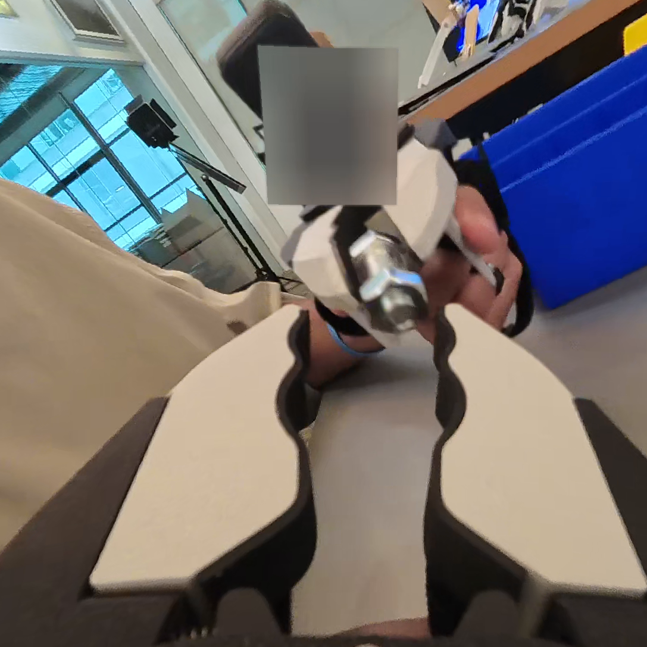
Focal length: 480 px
The nut at (x=374, y=269) is at a depth of 137 millimetres.
The steel bolt at (x=399, y=306) is at a depth of 127 millimetres.
The camera is separated from the point at (x=547, y=458) by 75 millimetres.
